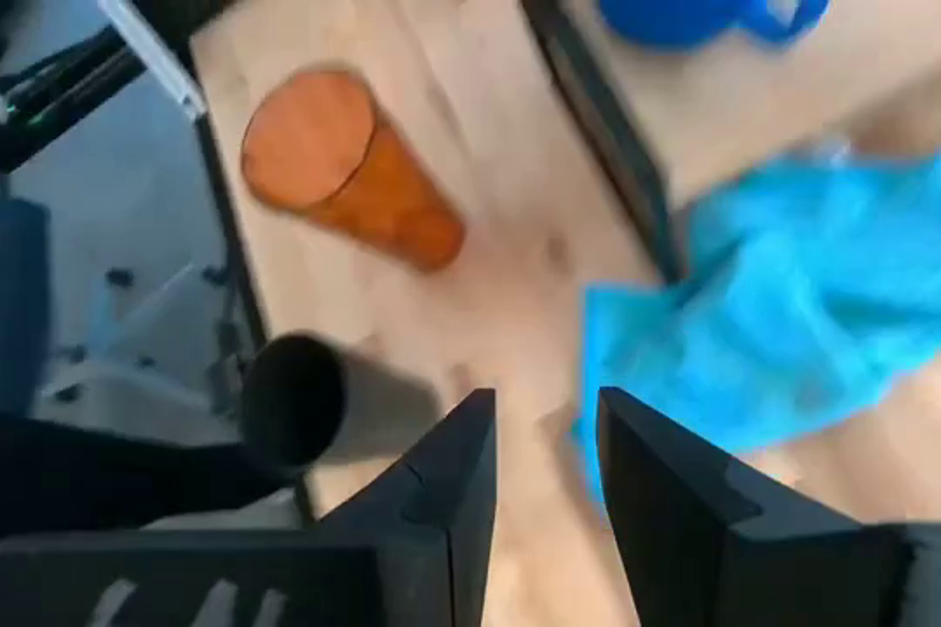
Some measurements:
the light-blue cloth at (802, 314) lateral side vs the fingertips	right
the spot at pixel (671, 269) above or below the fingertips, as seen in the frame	above
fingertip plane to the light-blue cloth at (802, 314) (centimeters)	20.1
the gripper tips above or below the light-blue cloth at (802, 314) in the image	below
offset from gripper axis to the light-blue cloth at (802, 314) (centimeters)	right 16.0, then down 5.5
